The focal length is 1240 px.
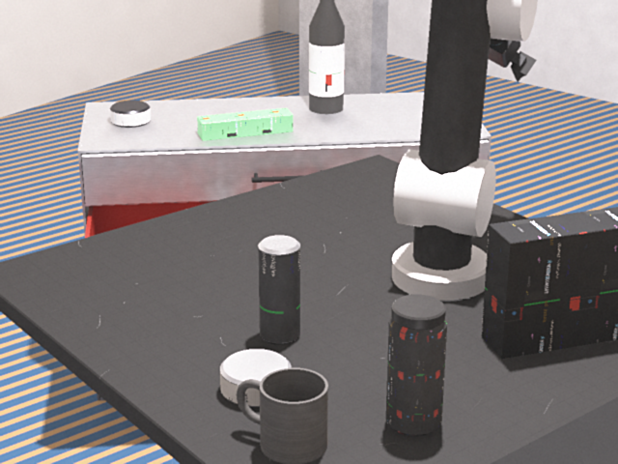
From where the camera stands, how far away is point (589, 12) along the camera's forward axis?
180.09 inches

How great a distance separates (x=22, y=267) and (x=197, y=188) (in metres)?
0.763

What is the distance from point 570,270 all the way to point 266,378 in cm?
42.3

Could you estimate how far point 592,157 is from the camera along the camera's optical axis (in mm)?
4104

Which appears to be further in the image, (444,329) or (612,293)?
(612,293)

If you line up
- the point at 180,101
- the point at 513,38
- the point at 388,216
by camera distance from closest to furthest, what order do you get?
1. the point at 513,38
2. the point at 388,216
3. the point at 180,101

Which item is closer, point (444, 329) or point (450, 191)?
point (444, 329)

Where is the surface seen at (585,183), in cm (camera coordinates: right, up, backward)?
(86.8, 15.3, -389.3)

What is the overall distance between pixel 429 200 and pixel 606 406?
1.340 ft

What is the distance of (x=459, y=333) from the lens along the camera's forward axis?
1.625 m

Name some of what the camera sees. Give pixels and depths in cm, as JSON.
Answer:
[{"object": "mug", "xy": [290, 421], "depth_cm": 133.2}]

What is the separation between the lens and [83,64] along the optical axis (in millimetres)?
4701

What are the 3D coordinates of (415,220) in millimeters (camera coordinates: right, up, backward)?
(146, 15, -1697)

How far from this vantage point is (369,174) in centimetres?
214.1

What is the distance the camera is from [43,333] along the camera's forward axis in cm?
162.8

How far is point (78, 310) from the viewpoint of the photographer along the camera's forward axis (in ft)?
5.510

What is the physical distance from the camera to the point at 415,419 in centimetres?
138.8

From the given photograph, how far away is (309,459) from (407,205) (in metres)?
0.453
